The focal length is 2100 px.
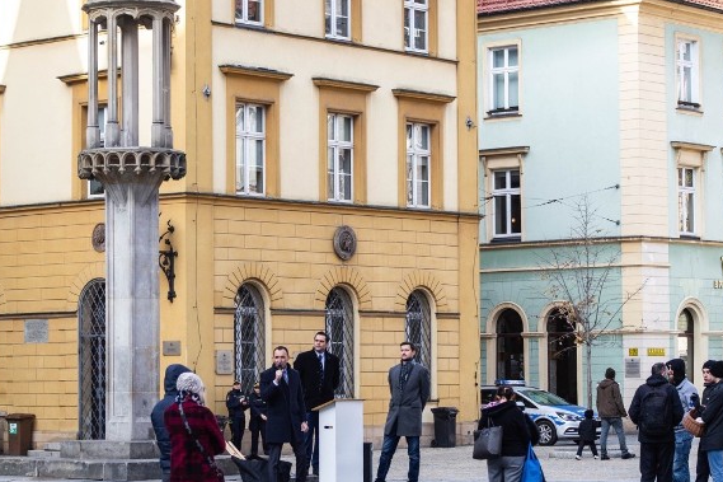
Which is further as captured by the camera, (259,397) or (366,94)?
(366,94)

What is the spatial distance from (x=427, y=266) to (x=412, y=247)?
0.61m

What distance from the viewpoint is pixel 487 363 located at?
52225mm

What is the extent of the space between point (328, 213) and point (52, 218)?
5.26 meters

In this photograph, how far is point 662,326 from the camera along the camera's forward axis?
49925mm

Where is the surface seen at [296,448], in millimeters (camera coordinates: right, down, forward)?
(-750, 2396, 24345)

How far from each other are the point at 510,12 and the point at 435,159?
972cm

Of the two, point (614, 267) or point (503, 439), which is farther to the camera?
point (614, 267)

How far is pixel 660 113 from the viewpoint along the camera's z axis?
50.3 m

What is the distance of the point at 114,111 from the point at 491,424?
22.5ft

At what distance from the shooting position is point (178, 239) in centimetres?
3763

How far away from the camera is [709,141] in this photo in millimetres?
52208

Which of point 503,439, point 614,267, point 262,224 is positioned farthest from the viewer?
point 614,267

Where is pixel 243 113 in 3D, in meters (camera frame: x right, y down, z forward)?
(-2.20, -2.37, 39.24)

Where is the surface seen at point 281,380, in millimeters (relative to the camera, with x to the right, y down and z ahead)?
(-926, 1617, 24345)

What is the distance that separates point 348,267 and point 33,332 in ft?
20.2

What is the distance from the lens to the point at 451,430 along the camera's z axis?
137ft

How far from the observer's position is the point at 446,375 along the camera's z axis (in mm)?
42646

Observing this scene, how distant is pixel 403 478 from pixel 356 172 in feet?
39.8

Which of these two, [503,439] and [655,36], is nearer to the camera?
[503,439]

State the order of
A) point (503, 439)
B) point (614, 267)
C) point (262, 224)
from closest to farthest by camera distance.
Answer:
point (503, 439), point (262, 224), point (614, 267)

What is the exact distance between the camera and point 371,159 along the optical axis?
4147 centimetres

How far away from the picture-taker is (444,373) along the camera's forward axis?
1675 inches
